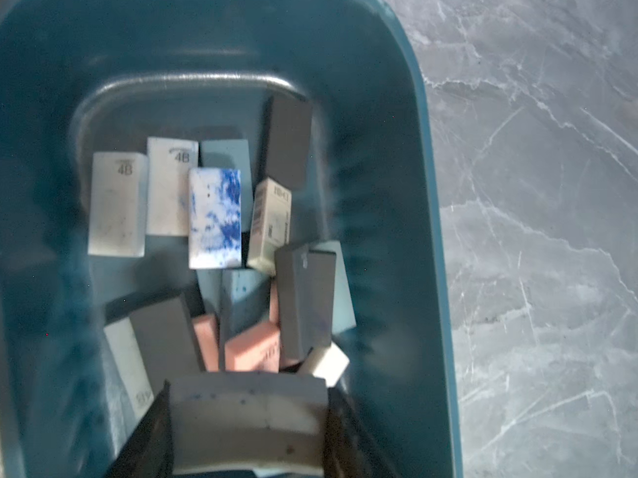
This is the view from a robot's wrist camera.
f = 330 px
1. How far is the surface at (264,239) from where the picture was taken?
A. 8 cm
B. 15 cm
B
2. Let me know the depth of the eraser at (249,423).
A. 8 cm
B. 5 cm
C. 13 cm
A
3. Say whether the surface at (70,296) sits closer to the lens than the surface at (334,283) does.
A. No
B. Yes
B
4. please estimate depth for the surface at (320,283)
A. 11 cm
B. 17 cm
B
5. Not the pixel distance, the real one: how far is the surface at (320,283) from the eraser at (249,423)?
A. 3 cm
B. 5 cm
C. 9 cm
C
